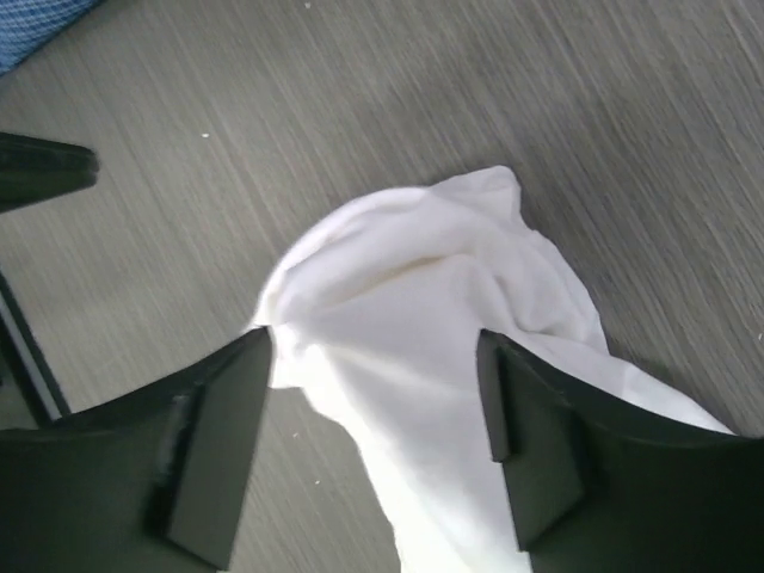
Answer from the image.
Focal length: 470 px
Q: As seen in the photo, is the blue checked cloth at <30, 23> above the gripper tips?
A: yes
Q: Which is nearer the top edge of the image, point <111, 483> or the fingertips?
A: the fingertips
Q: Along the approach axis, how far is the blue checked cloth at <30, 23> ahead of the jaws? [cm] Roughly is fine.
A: about 24 cm
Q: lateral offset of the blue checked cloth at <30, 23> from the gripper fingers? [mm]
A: 227 mm to the left
